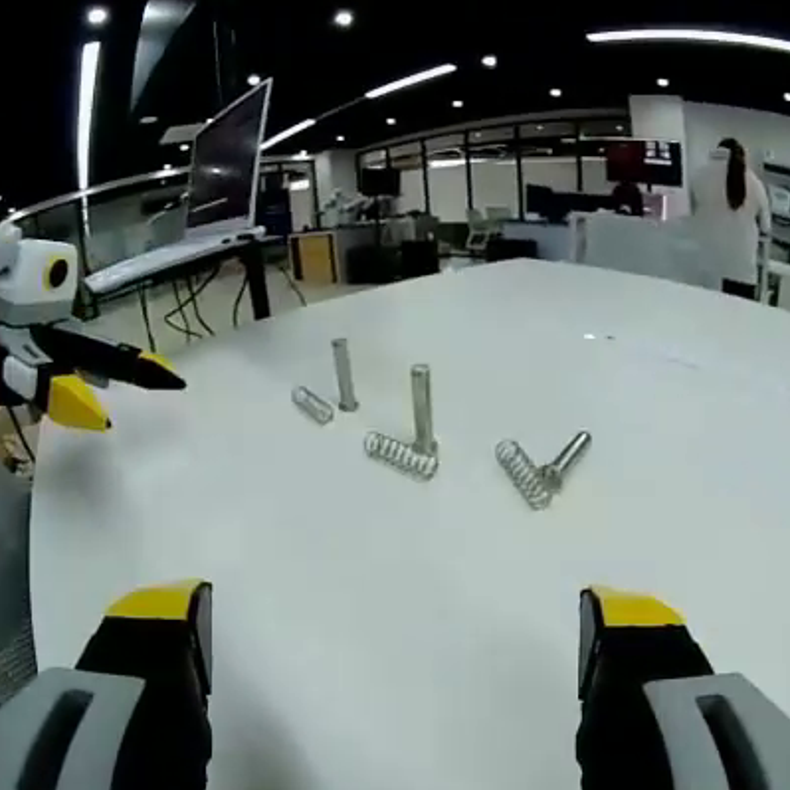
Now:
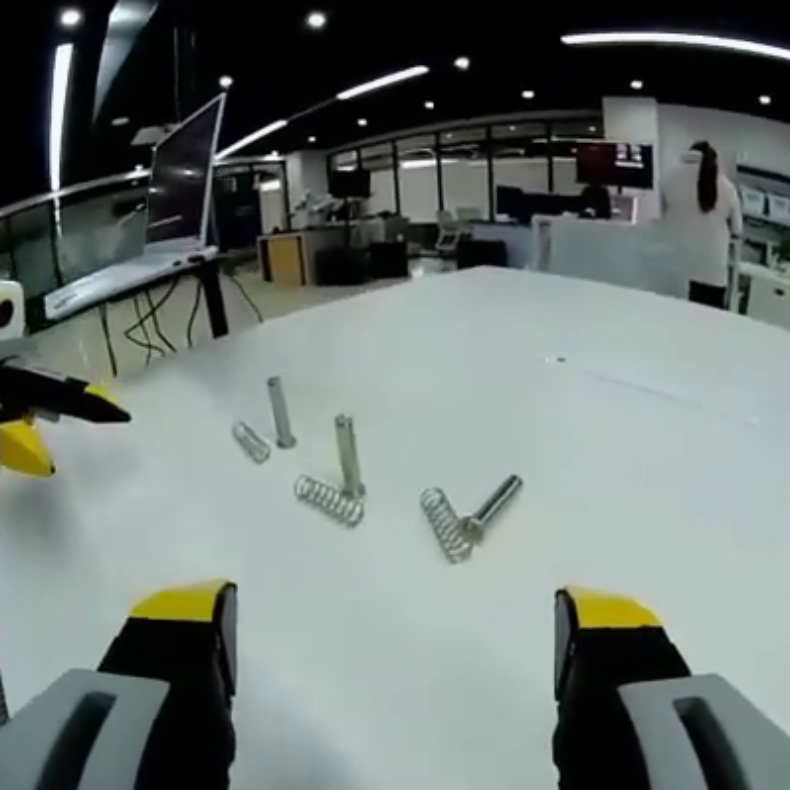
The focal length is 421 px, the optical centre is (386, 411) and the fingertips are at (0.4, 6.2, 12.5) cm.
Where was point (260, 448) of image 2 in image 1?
[323, 410]
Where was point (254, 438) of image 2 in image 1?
[316, 401]
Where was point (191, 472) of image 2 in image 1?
[248, 434]
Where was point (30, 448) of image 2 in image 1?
[85, 402]
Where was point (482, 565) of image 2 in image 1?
[562, 512]
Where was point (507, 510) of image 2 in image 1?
[581, 460]
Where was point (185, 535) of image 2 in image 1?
[239, 499]
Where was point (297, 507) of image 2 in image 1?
[367, 463]
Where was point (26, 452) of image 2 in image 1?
[81, 405]
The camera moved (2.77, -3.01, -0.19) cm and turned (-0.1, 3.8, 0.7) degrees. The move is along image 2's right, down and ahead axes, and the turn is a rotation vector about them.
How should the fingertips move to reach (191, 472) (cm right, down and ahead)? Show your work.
Same point in image 1: (248, 434)
Lens distortion: too large to triangulate
Depth ≈ 30.7 cm
Right of the camera ≈ -15.5 cm
Down from the camera ≈ 4.8 cm
Offset = (right, down, depth) - fingertips = (-15.5, 4.8, 30.7) - (0.4, 6.2, 12.5) = (-15.9, -1.4, 18.2) cm
If I closed now, would that point be between the fingertips? no
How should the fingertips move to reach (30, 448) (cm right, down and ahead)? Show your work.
Same point in image 1: (85, 402)
Lens distortion: too large to triangulate
Depth ≈ 20.4 cm
Right of the camera ≈ -23.6 cm
Down from the camera ≈ 2.5 cm
Offset = (right, down, depth) - fingertips = (-23.6, 2.5, 20.4) - (0.4, 6.2, 12.5) = (-24.0, -3.7, 7.9) cm
If I closed now, would that point be between the fingertips? no
